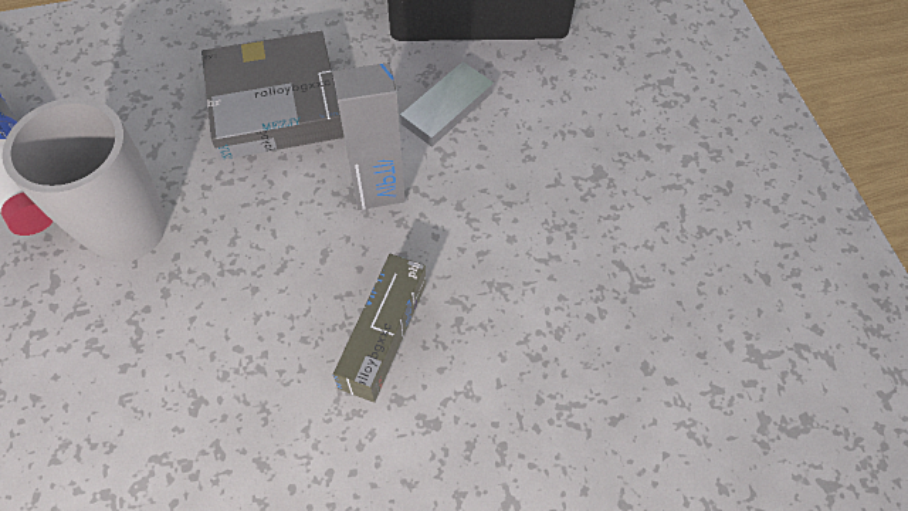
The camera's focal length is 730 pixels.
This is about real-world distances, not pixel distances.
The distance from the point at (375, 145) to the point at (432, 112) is 4.2 inches.
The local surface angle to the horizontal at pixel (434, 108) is 0 degrees.
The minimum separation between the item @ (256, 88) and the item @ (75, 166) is 2.1 inches.
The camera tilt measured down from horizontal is 62 degrees.
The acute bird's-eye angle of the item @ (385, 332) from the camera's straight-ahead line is 18 degrees.
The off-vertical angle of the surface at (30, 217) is 0 degrees.
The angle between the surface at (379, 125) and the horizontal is 90 degrees.
